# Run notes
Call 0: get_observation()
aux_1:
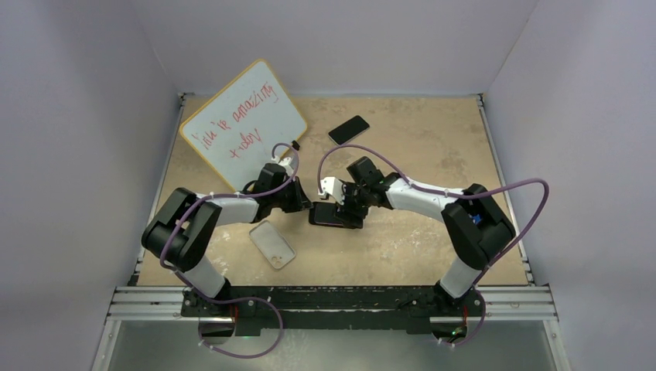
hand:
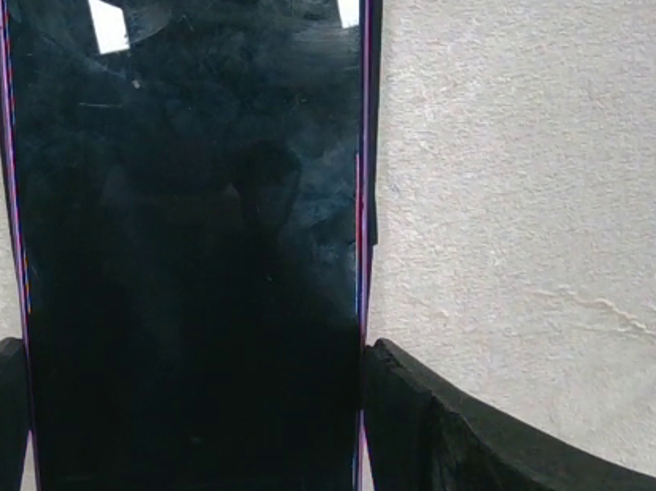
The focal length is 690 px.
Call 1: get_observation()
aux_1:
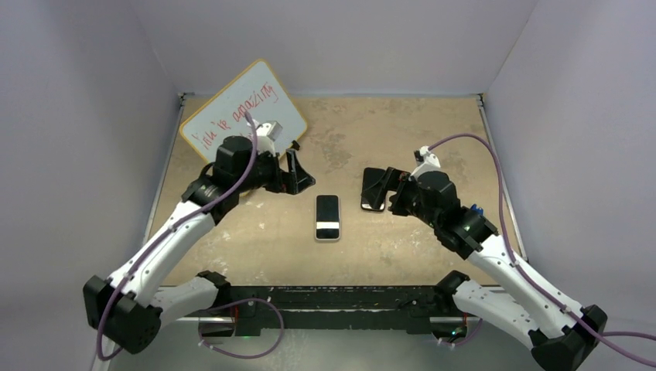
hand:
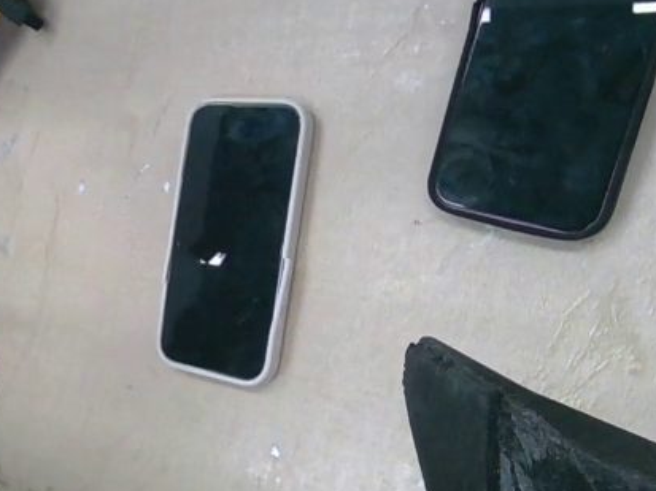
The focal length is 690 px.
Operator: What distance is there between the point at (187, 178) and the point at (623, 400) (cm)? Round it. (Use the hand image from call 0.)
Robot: Approximately 13 cm.
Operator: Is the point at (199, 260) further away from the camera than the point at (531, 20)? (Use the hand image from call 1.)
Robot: Yes.
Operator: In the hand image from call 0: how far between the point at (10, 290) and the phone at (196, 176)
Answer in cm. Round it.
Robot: Approximately 5 cm.
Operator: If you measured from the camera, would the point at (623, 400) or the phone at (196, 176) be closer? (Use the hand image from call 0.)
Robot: The phone at (196, 176).
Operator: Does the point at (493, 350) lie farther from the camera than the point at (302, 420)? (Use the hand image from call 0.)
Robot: Yes.
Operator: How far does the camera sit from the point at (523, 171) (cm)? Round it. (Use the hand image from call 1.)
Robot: Approximately 31 cm.
